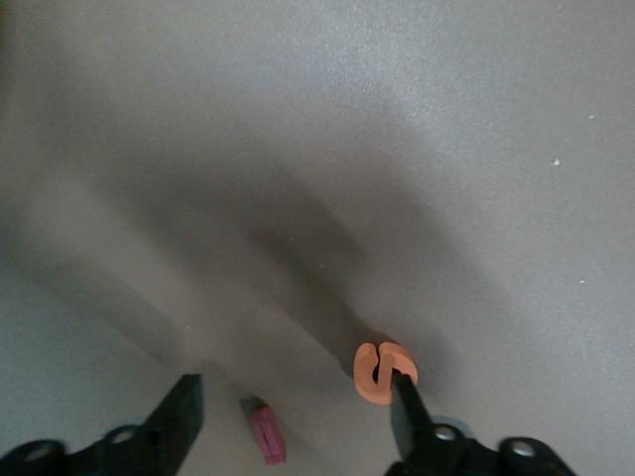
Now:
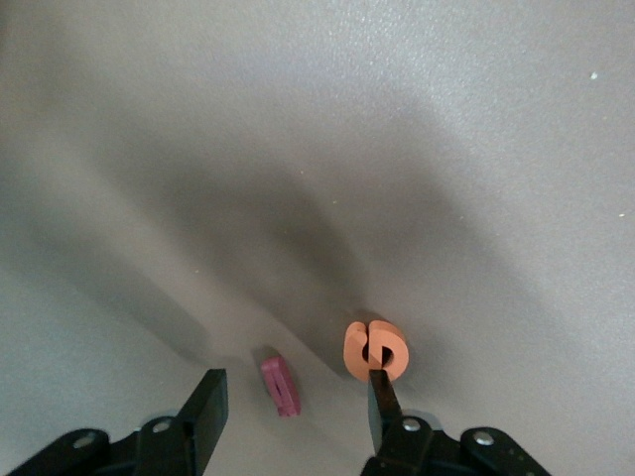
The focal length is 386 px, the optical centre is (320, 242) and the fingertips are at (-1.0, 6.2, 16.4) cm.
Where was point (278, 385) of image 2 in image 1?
[265, 435]
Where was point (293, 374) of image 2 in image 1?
[280, 424]
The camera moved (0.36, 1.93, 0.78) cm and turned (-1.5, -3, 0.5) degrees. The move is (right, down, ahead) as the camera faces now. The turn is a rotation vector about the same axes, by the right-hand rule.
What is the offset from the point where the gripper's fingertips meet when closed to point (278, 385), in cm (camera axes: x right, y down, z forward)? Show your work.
Match in image 1: (265, 435)
Lens distortion: small
Without the rotation = (265, 435) rotated by (1.5, 3, -0.5) degrees = (288, 422)
Parallax in y = 422 - 385 = 37 px
Pixels from centre = 422 - 242 = 180 px
Depth = (focal length * move down - pixels from centre * move ahead) / parallax = (386 * 1.93 - 180 * 0.78) / 37 = (744.98 - 140.4) / 37 = 604.58 / 37 = 16.3 cm
Right of the camera = (x - centre x) * depth / focal length = (278 - 320) * 16.3 / 386 = -1.8 cm
Down from the camera = (y - centre y) * depth / focal length = (385 - 242) * 16.3 / 386 = 6.0 cm
From the fingertips = (right, down, depth) - fingertips = (-1.8, 6.0, 16.3) - (-1.0, 6.2, 16.4) = (-0.8, -0.2, -0.1) cm
Would the fingertips close on that exact spot? yes
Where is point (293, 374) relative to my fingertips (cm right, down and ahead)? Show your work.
Match in image 1: (280, 424)
Lens distortion: small
Without the rotation = (280, 424) rotated by (1.5, 3, -0.5) degrees = (302, 411)
Parallax in y = 411 - 374 = 37 px
Pixels from centre = 411 - 242 = 169 px
Depth = (focal length * move down - pixels from centre * move ahead) / parallax = (386 * 1.93 - 169 * 0.78) / 37 = (744.98 - 131.82) / 37 = 613.16 / 37 = 16.6 cm
Right of the camera = (x - centre x) * depth / focal length = (293 - 320) * 16.6 / 386 = -1.2 cm
Down from the camera = (y - centre y) * depth / focal length = (374 - 242) * 16.6 / 386 = 5.7 cm
From the fingertips = (right, down, depth) - fingertips = (-1.2, 5.7, 16.6) - (-1.0, 6.2, 16.4) = (-0.2, -0.5, 0.2) cm
Would the fingertips close on that exact spot? yes
